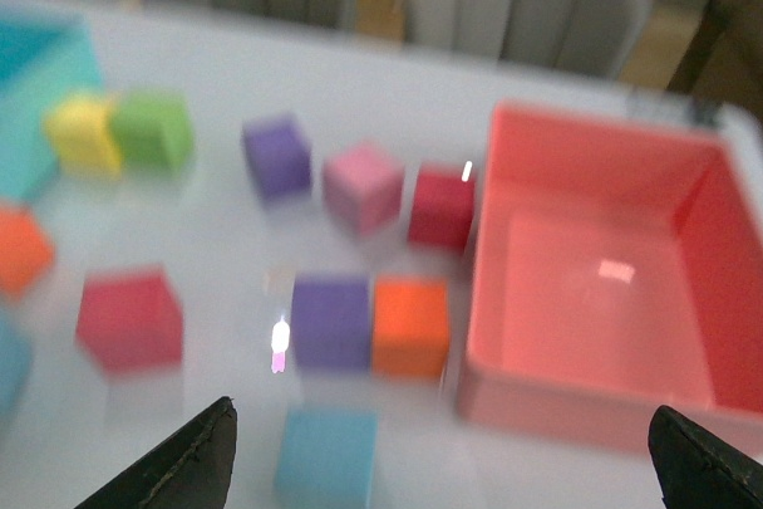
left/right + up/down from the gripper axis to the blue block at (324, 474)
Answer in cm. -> Shift 5.7 centimetres to the left and 17.8 centimetres down.
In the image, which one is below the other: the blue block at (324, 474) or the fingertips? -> The blue block at (324, 474) appears below the fingertips in the image.
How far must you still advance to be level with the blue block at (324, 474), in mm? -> About 143 millimetres along the axis.
